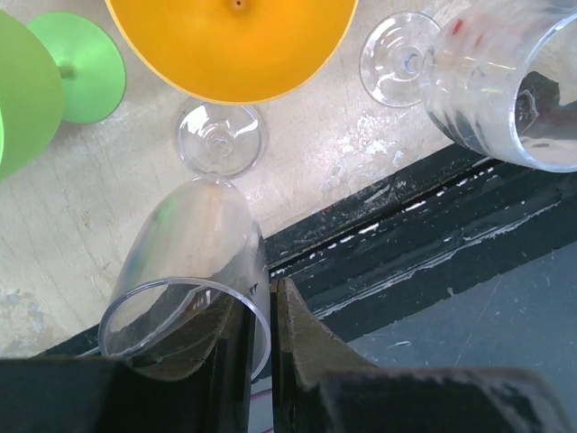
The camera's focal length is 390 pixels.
Judging by depth only, is the spot at pixel (x=235, y=334) nearer to the viewer than the spot at pixel (x=486, y=210)?
Answer:
yep
How far is the spot at pixel (x=471, y=249) from me, looking through this camera? Spell it out.
Answer:
thirty-seven centimetres
how far away is the spot at pixel (x=375, y=203) from the camera in this shot
Spell it out.
Answer:
thirty-five centimetres
